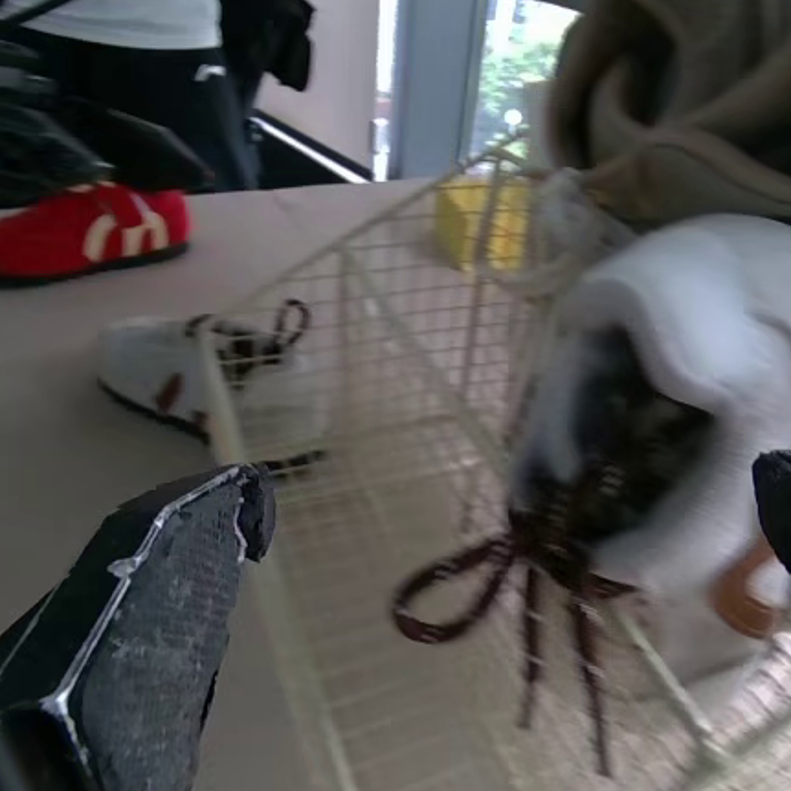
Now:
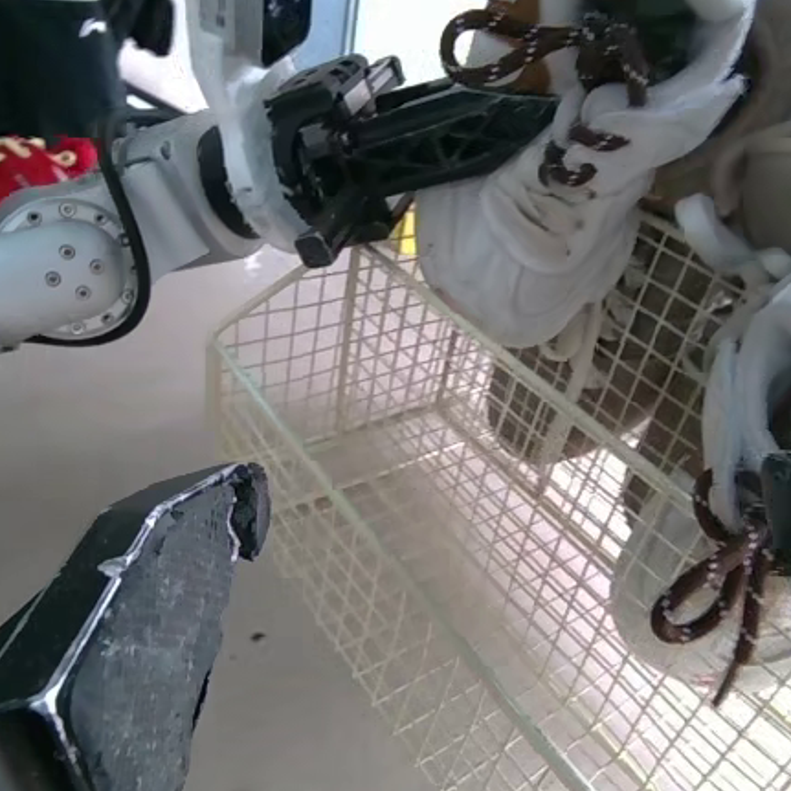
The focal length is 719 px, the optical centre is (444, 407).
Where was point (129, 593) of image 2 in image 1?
on the gripper
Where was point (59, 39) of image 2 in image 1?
[183, 84]
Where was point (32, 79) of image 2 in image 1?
[154, 122]
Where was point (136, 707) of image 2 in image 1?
on the gripper
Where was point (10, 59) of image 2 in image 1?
[136, 105]
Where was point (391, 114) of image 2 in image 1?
moved
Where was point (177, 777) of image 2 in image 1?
on the gripper
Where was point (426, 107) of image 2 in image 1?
moved
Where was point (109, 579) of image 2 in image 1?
on the gripper
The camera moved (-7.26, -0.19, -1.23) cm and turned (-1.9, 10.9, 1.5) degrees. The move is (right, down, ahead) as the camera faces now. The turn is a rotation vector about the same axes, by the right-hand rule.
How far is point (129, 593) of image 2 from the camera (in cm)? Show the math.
Same point in image 1: it moves with the camera, so can't triangulate
Estimated depth ≈ 6.8 cm
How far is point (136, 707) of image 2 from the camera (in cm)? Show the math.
Same point in image 1: it moves with the camera, so can't triangulate
Estimated depth ≈ 6.8 cm
